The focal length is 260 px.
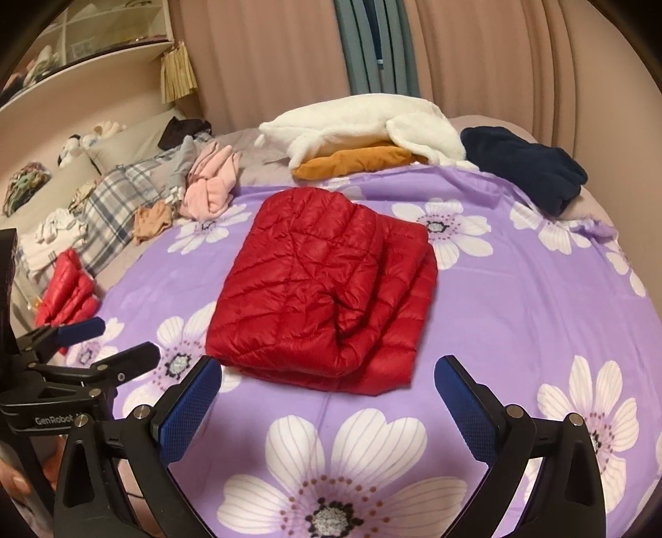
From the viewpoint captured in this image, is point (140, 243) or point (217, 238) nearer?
point (217, 238)

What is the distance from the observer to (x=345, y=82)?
3.223ft

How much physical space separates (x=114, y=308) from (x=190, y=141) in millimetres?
573

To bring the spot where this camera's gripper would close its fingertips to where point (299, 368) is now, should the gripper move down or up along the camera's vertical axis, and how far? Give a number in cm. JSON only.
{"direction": "down", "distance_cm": 3.5}

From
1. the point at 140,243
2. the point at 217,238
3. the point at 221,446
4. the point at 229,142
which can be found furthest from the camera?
the point at 229,142

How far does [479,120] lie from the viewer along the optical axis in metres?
0.809

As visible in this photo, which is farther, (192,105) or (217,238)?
(192,105)

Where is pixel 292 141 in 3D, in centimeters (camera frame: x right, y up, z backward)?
(-10.2, 37.1, -58.2)

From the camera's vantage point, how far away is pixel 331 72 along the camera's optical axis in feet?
3.126

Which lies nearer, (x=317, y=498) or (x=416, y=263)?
(x=317, y=498)

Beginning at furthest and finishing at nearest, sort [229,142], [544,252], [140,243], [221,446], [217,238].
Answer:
1. [229,142]
2. [140,243]
3. [217,238]
4. [544,252]
5. [221,446]

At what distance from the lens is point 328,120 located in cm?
54.4

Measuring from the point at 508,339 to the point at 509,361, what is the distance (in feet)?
0.108

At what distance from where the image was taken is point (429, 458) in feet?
0.621

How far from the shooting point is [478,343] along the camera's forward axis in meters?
0.268

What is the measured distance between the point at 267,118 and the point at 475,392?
1.582 meters

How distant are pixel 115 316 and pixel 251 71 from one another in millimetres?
1389

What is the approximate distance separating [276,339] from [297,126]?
22.63 inches

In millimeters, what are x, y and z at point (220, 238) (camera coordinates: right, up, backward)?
(-270, 112, -573)

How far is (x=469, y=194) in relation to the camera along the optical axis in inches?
18.98

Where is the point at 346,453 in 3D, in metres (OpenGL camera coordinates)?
(0.014, -0.164, -0.211)

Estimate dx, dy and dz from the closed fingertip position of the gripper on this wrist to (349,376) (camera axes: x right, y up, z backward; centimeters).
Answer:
(1.7, -5.5, -11.5)

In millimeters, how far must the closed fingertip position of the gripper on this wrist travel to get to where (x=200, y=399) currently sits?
70

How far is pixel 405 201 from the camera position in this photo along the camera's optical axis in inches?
21.59

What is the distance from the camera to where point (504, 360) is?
0.787 ft

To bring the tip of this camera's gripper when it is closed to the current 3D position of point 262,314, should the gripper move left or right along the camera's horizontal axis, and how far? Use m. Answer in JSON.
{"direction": "left", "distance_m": 0.066}

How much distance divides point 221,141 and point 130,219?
2.147ft
